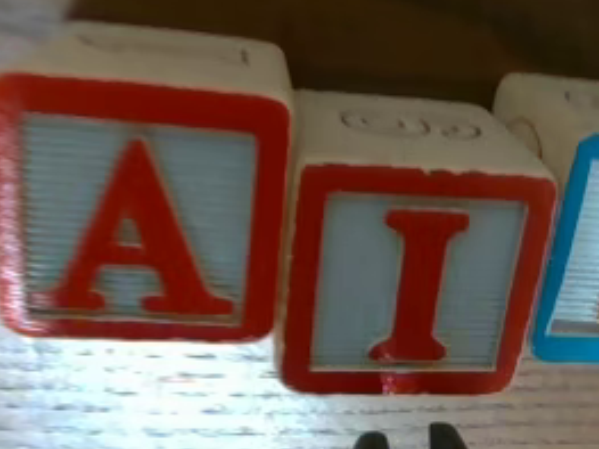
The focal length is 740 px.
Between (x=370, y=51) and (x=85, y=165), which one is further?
(x=370, y=51)

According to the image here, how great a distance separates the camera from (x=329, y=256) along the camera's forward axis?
8.1cm

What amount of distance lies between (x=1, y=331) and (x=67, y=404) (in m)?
0.02

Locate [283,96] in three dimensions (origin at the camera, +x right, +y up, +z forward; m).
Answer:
(-0.001, 0.013, 0.075)

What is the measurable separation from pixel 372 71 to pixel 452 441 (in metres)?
0.05

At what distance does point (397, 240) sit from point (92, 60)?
0.122 feet

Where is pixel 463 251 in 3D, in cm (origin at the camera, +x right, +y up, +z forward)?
(1.9, -0.3, 8.1)

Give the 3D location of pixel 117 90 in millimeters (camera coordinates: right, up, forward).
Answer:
(-17, 13, 73)

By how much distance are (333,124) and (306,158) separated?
0.040ft

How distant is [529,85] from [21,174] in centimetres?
6.5

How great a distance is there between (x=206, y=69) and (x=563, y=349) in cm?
5.4

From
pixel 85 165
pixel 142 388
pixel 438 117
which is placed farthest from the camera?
pixel 142 388

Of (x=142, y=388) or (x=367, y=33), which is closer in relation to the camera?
(x=367, y=33)

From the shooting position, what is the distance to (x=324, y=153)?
0.255 feet

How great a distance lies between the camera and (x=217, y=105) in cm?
7.4

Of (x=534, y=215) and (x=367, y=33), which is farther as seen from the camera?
(x=367, y=33)

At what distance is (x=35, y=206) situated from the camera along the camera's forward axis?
7.7 cm

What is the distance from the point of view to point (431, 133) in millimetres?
89

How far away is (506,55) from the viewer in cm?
10.4

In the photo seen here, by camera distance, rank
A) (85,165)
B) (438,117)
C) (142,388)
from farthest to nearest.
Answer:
(142,388) → (438,117) → (85,165)

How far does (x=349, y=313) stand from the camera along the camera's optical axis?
0.275ft

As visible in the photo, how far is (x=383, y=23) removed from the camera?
4.00 inches

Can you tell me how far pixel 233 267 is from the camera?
8.1 centimetres
